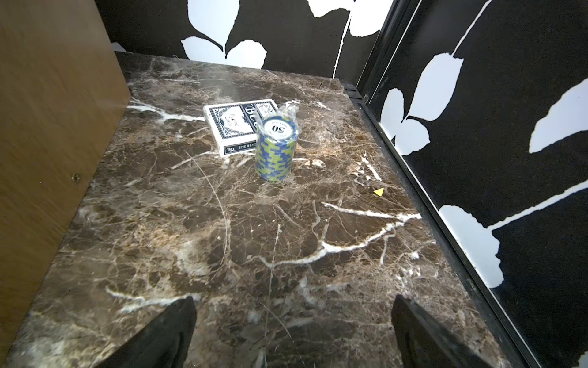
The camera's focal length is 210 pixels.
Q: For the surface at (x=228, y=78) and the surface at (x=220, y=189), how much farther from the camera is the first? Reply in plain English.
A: Roughly 12.5 centimetres.
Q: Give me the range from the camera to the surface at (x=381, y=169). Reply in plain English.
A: The surface at (x=381, y=169) sits about 26.8 centimetres away.
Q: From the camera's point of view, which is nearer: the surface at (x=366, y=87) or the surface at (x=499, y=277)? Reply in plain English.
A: The surface at (x=499, y=277) is the nearer one.
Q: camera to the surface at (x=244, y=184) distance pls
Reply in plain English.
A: The camera is 21.3 centimetres from the surface at (x=244, y=184).
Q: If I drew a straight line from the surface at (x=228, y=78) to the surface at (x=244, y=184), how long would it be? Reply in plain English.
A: I get 20.3 centimetres.
